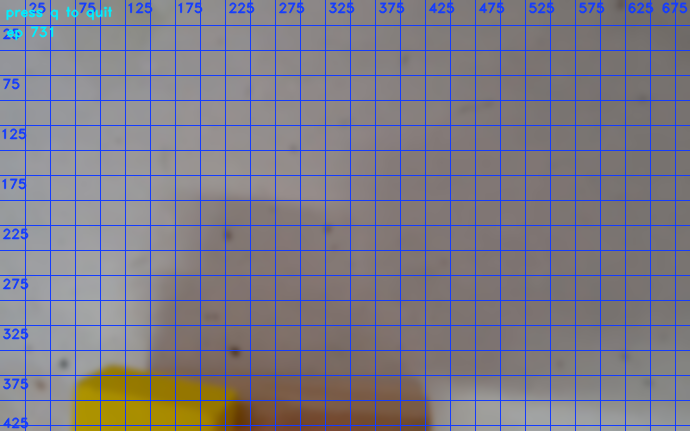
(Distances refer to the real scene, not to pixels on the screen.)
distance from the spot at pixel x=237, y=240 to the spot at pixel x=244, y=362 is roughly 1.2 inches
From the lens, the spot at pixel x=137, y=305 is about 5.4 inches away.
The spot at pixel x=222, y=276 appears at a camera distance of 5.3 inches.
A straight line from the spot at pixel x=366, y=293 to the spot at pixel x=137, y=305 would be 2.5 inches long.
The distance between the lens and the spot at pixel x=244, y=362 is 5.3 inches.
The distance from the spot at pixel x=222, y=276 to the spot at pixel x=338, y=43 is 2.4 inches.
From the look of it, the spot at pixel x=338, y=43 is 5.3 inches from the camera.
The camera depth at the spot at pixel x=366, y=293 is 5.2 inches.
